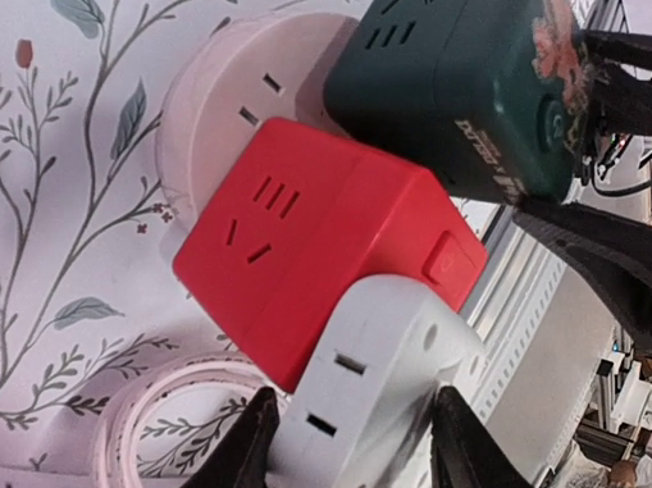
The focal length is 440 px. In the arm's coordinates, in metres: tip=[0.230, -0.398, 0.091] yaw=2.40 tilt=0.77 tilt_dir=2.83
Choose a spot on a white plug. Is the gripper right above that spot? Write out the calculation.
White plug: at (393, 343)
Going straight down, the gripper lands at: (355, 409)
Gap right in the image ≈ -0.004 m
Gap up in the image ≈ 0.026 m
Image right, in the arm's axes = (cos(yaw), sin(yaw)) = (cos(2.40), sin(2.40)) = (-0.737, 0.675)
Image up, in the arm's axes = (-sin(yaw), cos(yaw)) = (-0.675, -0.737)
Move = gap right × image right + gap up × image up = -0.004 × (-0.737, 0.675) + 0.026 × (-0.675, -0.737) = (-0.015, -0.022) m
New position = tip + move = (0.230, -0.398) + (-0.015, -0.022) = (0.215, -0.420) m
Length of the move = √((-0.015)² + (-0.022)²) = 0.027 m
Lined up (within 0.02 m)? 0.027 ≥ 0.02, so no
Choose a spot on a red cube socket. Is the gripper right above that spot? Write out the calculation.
Red cube socket: at (317, 211)
Going straight down, the gripper lands at: (355, 409)
Gap right in the image ≈ 0.003 m
Gap up in the image ≈ 0.044 m
Image right, in the arm's axes = (cos(yaw), sin(yaw)) = (cos(2.40), sin(2.40)) = (-0.737, 0.675)
Image up, in the arm's axes = (-sin(yaw), cos(yaw)) = (-0.675, -0.737)
Move = gap right × image right + gap up × image up = 0.003 × (-0.737, 0.675) + 0.044 × (-0.675, -0.737) = (-0.032, -0.030) m
New position = tip + move = (0.230, -0.398) + (-0.032, -0.030) = (0.198, -0.428) m
Length of the move = √((-0.032)² + (-0.030)²) = 0.044 m
Lined up (within 0.02 m)? 0.044 ≥ 0.02, so no
